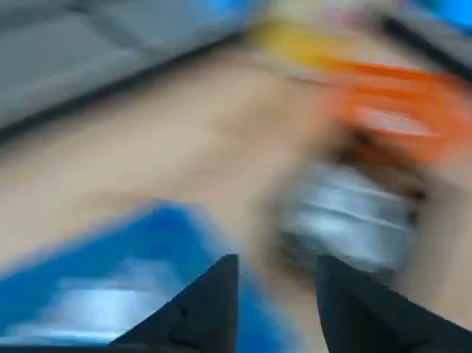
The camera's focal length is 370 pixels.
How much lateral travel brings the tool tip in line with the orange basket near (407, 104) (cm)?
Around 18.8 centimeters right.
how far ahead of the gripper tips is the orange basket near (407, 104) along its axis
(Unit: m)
Roughly 0.377 meters.
